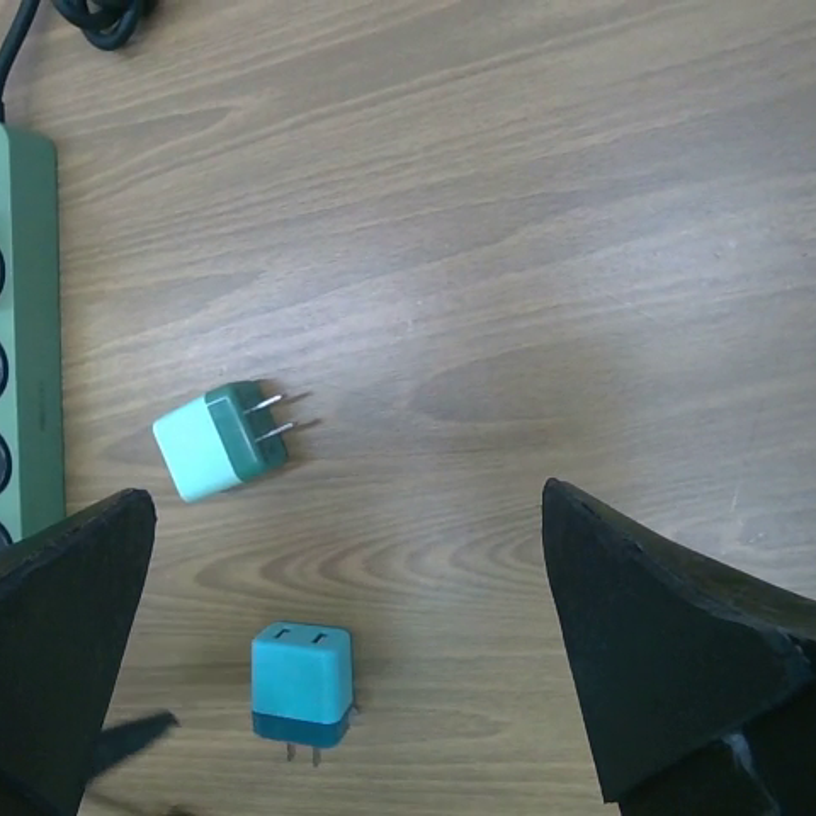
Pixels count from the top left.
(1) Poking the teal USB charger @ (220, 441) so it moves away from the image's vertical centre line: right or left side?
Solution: Right.
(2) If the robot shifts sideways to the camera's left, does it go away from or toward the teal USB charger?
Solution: Toward.
